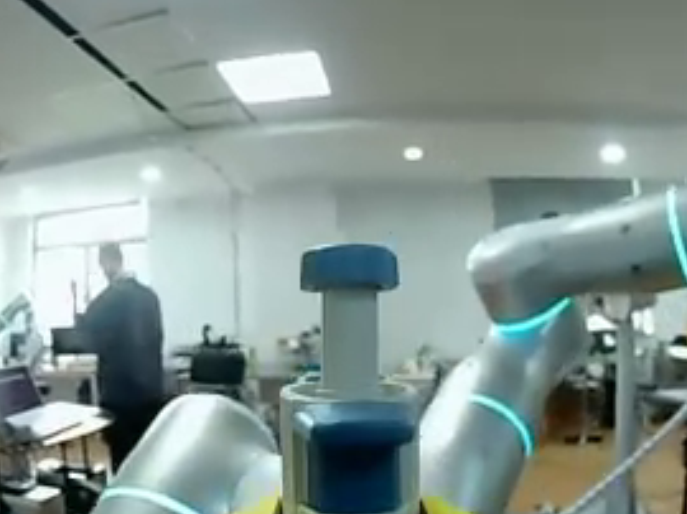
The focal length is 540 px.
Measured from the camera, the farther of the surface at (405, 108) and the surface at (568, 49) is the surface at (405, 108).
The camera's distance to the surface at (339, 189) comes out to 18 feet.
The surface at (202, 85) has a depth from the camera of 11 feet.
Measured point to point, the surface at (115, 146) and the surface at (57, 49) are 5 feet apart.
For the surface at (248, 240) versus the surface at (57, 49), the deeper object is the surface at (248, 240).
Seen from the camera, the surface at (115, 146) lies at a depth of 13 feet.
